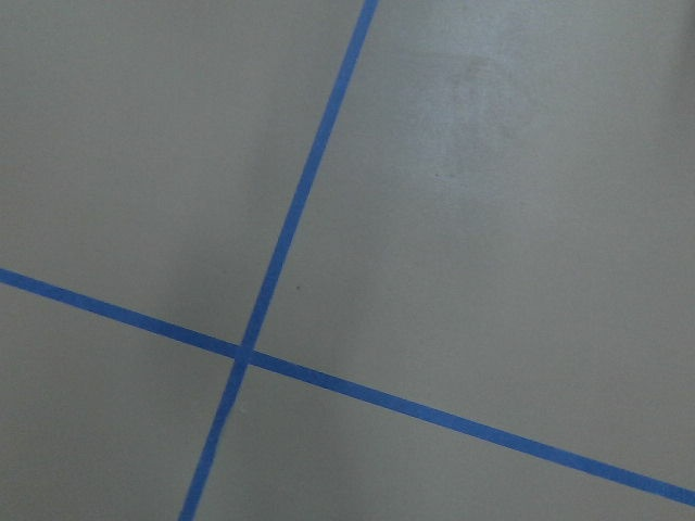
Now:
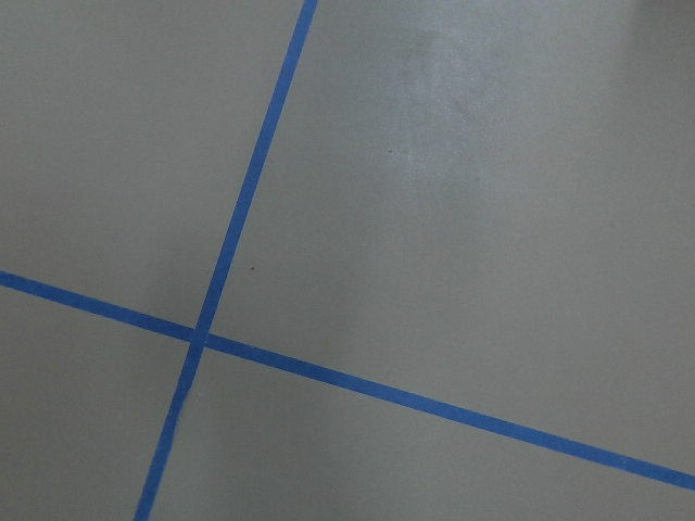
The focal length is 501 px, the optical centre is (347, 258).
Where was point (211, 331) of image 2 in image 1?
[256, 348]
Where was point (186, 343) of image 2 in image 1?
[230, 360]
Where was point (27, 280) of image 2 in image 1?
[78, 292]
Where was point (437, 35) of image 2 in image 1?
[485, 61]
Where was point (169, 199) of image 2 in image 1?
[219, 216]
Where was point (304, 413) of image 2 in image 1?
[346, 433]
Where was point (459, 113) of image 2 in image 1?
[507, 139]
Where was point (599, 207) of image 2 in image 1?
[646, 236]
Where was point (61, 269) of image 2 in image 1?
[111, 283]
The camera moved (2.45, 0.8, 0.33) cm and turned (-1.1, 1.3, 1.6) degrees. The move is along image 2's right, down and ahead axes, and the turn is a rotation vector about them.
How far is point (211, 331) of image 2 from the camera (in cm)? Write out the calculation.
Match in image 1: (256, 348)
Lens distortion: small
Corrected for the turn = (256, 348) rotated by (1.1, -1.3, -1.6) degrees = (247, 341)
Disparity in x = 247 - 211 = 36 px
Pixels from centre = 247 - 347 = -100 px
Depth = (focal length · move right - pixels from centre · move ahead) / disparity = (501 · 2.45 - (-100) · 0.33) / 36 = (1227.45 - (-33)) / 36 = 1260.45 / 36 = 35.0 cm
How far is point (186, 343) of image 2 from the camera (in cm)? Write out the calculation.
Match in image 1: (230, 360)
Lens distortion: small
Corrected for the turn = (230, 360) rotated by (1.1, -1.3, -1.6) degrees = (221, 354)
Disparity in x = 221 - 186 = 35 px
Pixels from centre = 221 - 347 = -126 px
Depth = (focal length · move right - pixels from centre · move ahead) / disparity = (501 · 2.45 - (-126) · 0.33) / 35 = (1227.45 - (-41.58)) / 35 = 1269.03 / 35 = 36.3 cm
